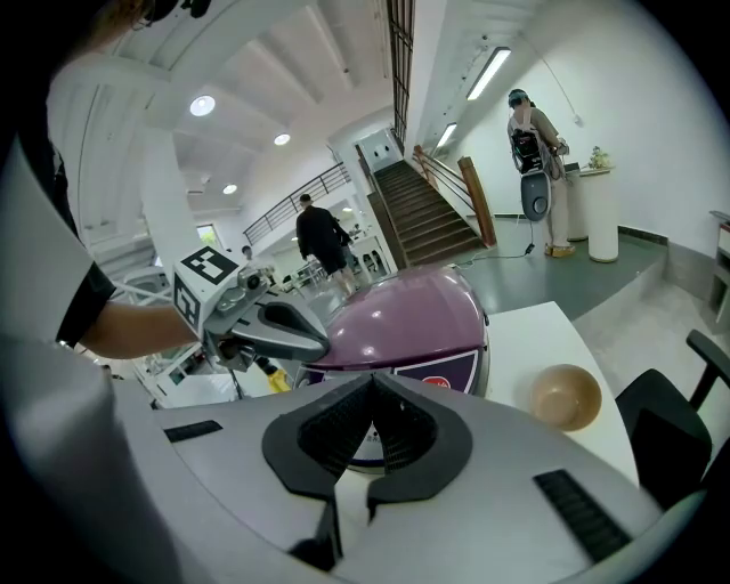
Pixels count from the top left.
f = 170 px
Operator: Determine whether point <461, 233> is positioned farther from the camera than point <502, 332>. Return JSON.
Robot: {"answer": true}
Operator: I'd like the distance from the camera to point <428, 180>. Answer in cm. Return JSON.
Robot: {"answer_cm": 357}
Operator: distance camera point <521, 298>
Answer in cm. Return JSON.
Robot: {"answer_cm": 113}
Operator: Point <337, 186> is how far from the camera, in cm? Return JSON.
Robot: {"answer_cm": 594}
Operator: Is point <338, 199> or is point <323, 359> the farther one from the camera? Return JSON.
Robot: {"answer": "point <338, 199>"}
